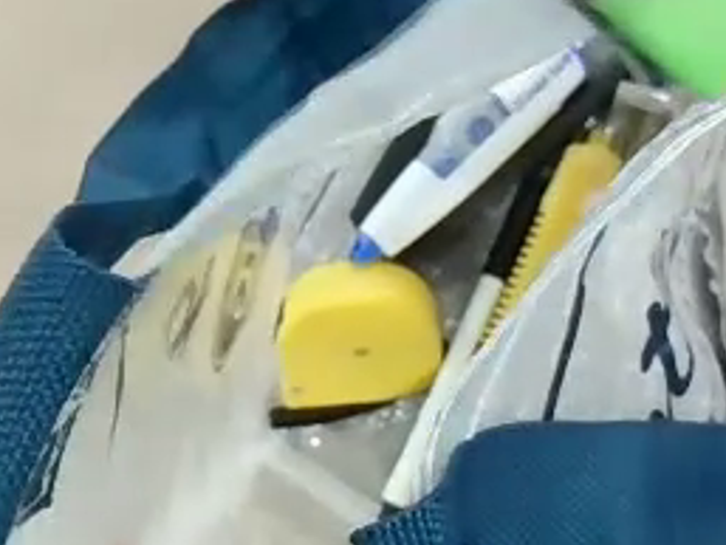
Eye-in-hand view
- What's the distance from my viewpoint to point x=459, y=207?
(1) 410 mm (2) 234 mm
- 1
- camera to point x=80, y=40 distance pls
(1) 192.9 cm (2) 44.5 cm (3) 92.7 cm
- 2
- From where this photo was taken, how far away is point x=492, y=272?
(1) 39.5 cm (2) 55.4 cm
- 1
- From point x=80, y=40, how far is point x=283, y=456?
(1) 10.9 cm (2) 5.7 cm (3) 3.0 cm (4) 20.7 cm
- 4
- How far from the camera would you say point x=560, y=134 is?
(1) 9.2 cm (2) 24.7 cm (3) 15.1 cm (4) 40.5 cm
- 4
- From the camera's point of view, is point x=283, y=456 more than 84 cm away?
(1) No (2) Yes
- 1
